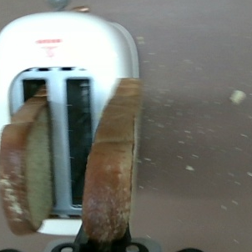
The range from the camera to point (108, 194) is 13 cm.
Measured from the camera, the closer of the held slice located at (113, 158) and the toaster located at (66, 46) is the held slice.
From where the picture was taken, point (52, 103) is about 31 cm away.
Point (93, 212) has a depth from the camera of 13 cm.
